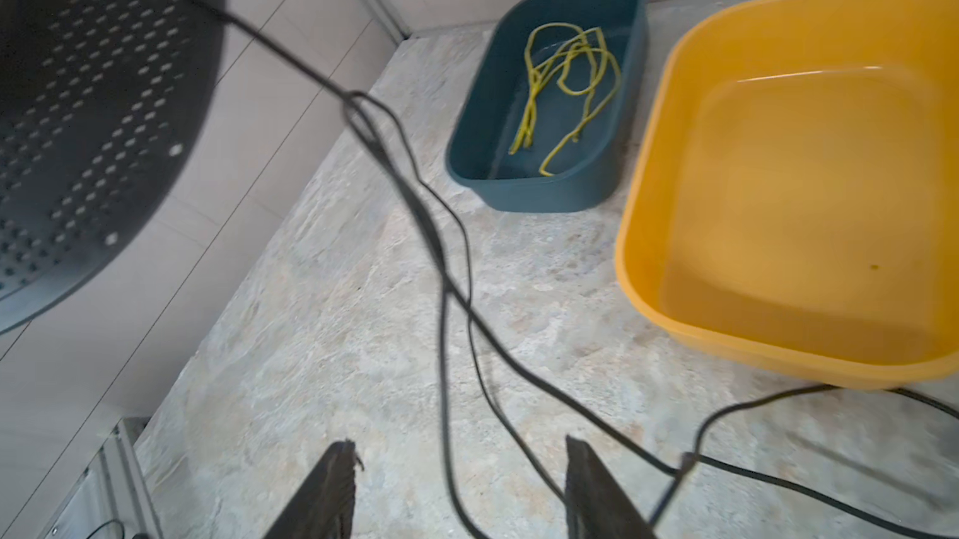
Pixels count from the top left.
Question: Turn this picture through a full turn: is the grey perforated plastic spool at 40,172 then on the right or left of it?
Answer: left

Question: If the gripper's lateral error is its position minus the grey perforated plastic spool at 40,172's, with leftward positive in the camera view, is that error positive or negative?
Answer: negative

